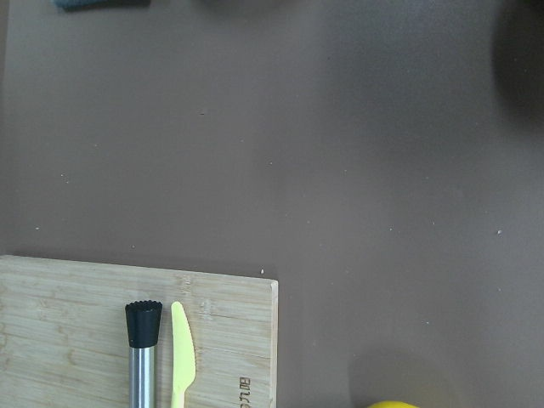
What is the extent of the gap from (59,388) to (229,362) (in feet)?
0.666

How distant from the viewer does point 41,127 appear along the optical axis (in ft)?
1.464

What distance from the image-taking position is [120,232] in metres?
0.409

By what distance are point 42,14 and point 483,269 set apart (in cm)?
52.2

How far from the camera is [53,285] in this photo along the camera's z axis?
41.6 cm

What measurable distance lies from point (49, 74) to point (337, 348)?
0.423 meters

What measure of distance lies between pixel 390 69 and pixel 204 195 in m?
0.200

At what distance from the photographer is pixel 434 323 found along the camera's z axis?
311mm

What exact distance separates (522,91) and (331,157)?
0.150m

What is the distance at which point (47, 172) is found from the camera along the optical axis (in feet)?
1.453

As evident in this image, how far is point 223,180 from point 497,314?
0.253 meters

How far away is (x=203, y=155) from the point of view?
0.379m

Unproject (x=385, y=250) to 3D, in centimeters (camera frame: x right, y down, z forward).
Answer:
(9.3, 3.9, 32.4)

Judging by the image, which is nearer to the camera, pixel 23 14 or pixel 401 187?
pixel 401 187

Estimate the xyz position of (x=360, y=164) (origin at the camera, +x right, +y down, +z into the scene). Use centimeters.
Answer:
(7.4, -3.2, 33.0)

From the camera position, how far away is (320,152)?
34.2 centimetres

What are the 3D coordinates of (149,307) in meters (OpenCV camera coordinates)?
(-0.112, 0.095, 0.356)

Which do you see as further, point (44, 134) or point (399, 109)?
point (44, 134)

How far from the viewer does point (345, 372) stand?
33.3 cm

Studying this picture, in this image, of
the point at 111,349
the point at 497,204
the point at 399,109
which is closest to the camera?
the point at 497,204

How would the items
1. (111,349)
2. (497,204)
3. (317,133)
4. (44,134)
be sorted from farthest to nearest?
(44,134) > (111,349) > (317,133) > (497,204)

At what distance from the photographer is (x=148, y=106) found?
1.311ft

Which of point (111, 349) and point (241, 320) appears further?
point (111, 349)
